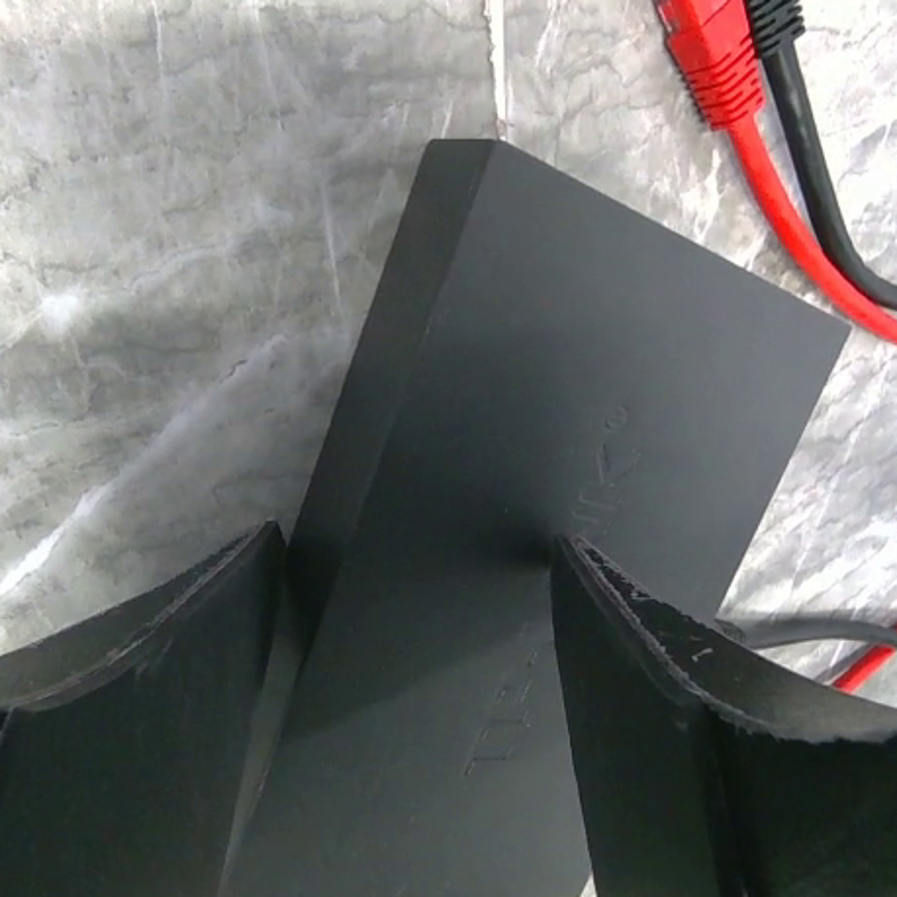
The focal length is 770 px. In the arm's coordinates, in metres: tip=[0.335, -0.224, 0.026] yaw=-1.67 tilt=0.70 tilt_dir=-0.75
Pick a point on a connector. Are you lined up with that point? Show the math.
Connector: at (704, 12)
Spot straight below the gripper: (411, 548)
Offset right in the image ~ 0.062 m
Offset up in the image ~ 0.099 m
Image right, in the arm's axes = (cos(yaw), sin(yaw)) = (cos(-1.67), sin(-1.67)) = (-0.099, -0.995)
Image up, in the arm's axes = (-sin(yaw), cos(yaw)) = (0.995, -0.099)
Move = offset right * image right + offset up * image up = 0.062 * (-0.099, -0.995) + 0.099 * (0.995, -0.099) = (0.092, -0.071) m
Goal = tip + move = (0.335, -0.224) + (0.092, -0.071) = (0.427, -0.295) m
Distance to move = sqrt(0.092**2 + (-0.071)**2) = 0.116 m
Lined up (within 0.02 m)? 0.116 >= 0.02, so no
